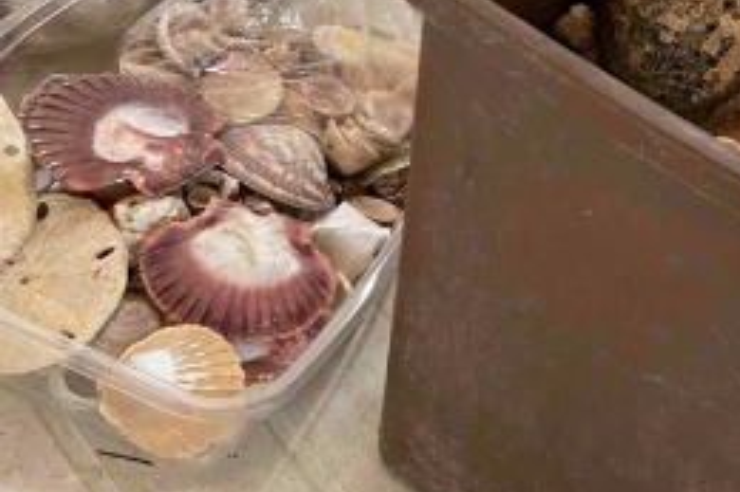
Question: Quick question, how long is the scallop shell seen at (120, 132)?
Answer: 4 in

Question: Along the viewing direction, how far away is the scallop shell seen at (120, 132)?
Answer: 31 in

